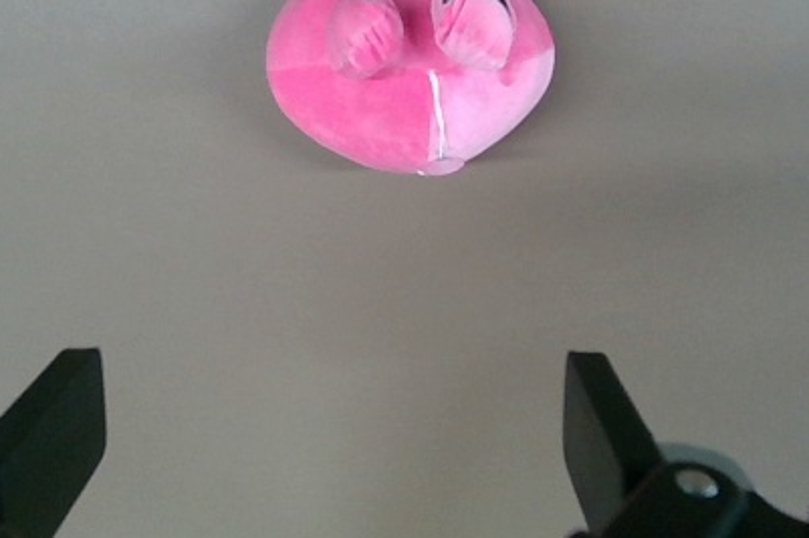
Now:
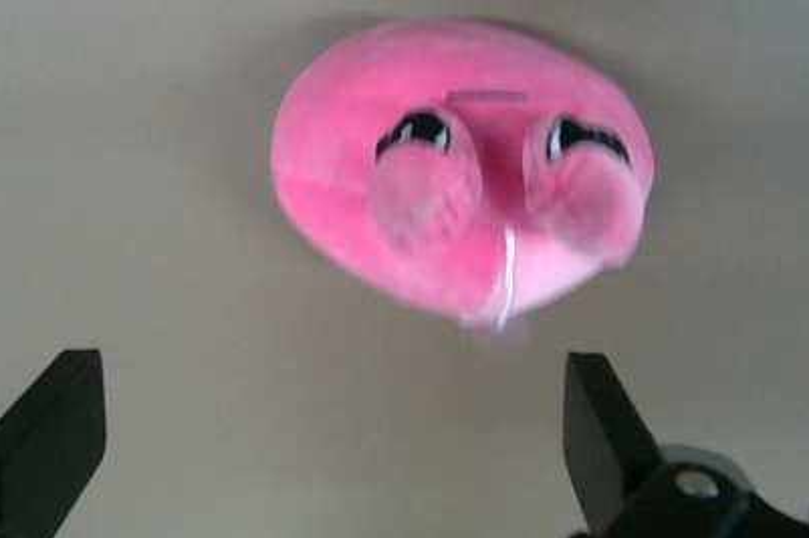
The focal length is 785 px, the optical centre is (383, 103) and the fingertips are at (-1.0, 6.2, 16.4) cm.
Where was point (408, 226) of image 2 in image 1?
[348, 52]
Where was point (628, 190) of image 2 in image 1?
[500, 17]
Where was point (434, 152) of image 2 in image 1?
out of view
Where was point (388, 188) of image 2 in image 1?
[336, 31]
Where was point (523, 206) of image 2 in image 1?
[434, 44]
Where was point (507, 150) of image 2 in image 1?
[423, 14]
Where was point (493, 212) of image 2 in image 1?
[417, 58]
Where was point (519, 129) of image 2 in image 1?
out of view
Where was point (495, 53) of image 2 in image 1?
out of view
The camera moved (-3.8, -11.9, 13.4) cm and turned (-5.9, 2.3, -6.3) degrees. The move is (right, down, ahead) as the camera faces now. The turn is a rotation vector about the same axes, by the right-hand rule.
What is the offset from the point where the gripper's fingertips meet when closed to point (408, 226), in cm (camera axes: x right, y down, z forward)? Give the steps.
Match in image 1: (348, 52)
Lens distortion: small
Without the rotation = (348, 52) rotated by (5.9, -2.3, 6.3) degrees = (326, -35)
Parallax in y = -35 - 226 = -261 px
Pixels from centre = -35 - 103 = -138 px
Depth = (focal length · move down - pixels from centre · move ahead) / parallax = (785 · (-11.9) - (-138) · 13.4) / (-261) = (-9341.5 - (-1849.2)) / (-261) = -7492.3 / (-261) = 28.7 cm
Right of the camera = (x - centre x) · depth / focal length = (408 - 383) · 28.7 / 785 = 0.9 cm
Down from the camera = (y - centre y) · depth / focal length = (226 - 103) · 28.7 / 785 = 4.5 cm
From the fingertips = (right, down, depth) - fingertips = (0.9, 4.5, 28.7) - (-1.0, 6.2, 16.4) = (1.9, -1.7, 12.3) cm
Between the fingers? no
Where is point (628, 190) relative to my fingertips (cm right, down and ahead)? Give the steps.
Match in image 1: (500, 17)
Lens distortion: small
Without the rotation = (500, 17) rotated by (5.9, -2.3, 6.3) degrees = (483, -53)
Parallax in y = -53 - 190 = -243 px
Pixels from centre = -53 - 103 = -156 px
Depth = (focal length · move down - pixels from centre · move ahead) / parallax = (785 · (-11.9) - (-156) · 13.4) / (-243) = (-9341.5 - (-2090.4)) / (-243) = -7251.1 / (-243) = 29.8 cm
Right of the camera = (x - centre x) · depth / focal length = (628 - 383) · 29.8 / 785 = 9.3 cm
Down from the camera = (y - centre y) · depth / focal length = (190 - 103) · 29.8 / 785 = 3.3 cm
From the fingertips = (right, down, depth) - fingertips = (9.3, 3.3, 29.8) - (-1.0, 6.2, 16.4) = (10.3, -2.9, 13.4) cm
Between the fingers? no
